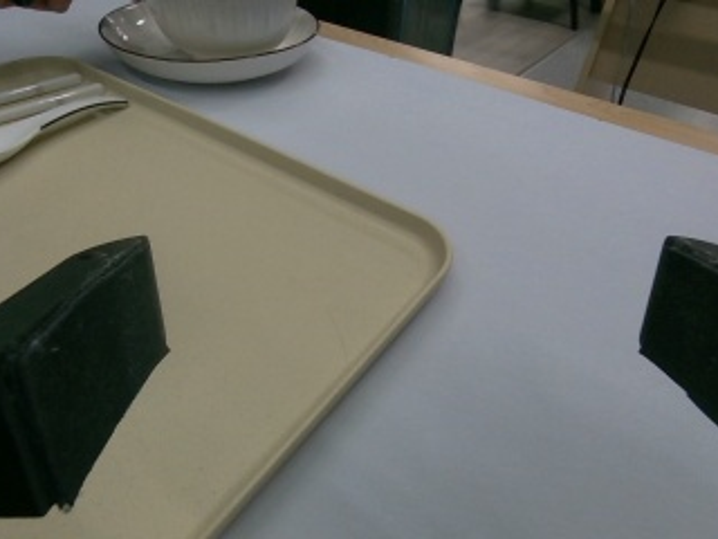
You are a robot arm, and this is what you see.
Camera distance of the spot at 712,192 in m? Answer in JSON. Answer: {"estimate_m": 0.311}
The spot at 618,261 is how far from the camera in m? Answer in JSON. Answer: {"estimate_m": 0.256}
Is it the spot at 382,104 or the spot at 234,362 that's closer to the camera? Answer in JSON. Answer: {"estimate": "spot at 234,362"}
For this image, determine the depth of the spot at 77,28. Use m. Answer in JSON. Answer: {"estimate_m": 0.482}
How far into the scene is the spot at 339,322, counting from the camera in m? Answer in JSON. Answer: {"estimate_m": 0.215}
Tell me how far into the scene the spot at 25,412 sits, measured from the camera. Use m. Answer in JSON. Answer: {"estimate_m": 0.060}
